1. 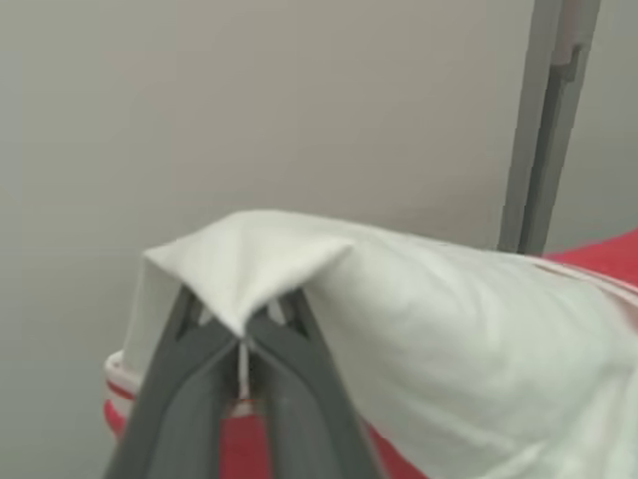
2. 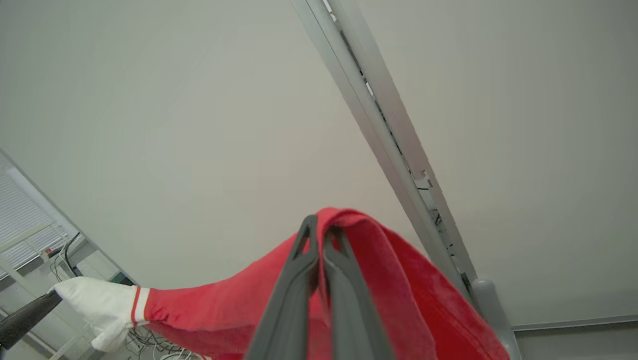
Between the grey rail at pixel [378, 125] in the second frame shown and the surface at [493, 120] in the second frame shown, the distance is 154 millimetres.
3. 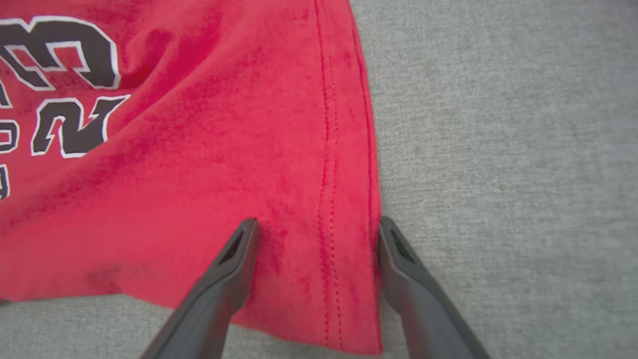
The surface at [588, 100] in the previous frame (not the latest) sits 275 millimetres from the camera.
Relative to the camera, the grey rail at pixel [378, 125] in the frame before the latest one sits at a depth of 377 millimetres.
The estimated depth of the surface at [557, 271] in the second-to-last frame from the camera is 398 millimetres.
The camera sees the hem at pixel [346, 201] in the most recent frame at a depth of 101 millimetres.
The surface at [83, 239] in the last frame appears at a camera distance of 127 millimetres.
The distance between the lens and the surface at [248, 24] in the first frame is 355 millimetres.
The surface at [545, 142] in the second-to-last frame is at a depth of 315 millimetres.
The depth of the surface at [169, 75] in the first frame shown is 346 millimetres.
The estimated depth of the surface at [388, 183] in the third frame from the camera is 102 millimetres.
